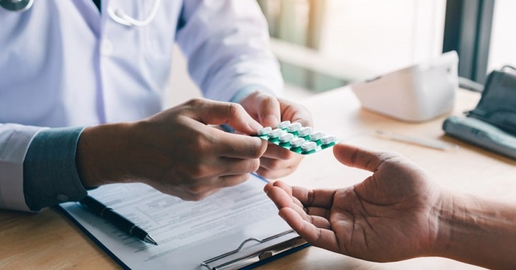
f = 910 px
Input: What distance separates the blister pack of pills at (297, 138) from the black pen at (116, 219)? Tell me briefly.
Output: About 20.5 cm, straight-line.
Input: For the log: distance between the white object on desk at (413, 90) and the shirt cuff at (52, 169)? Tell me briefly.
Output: 49.0 cm or so.
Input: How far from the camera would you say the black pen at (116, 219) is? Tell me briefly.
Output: I'd say 93.8 cm.
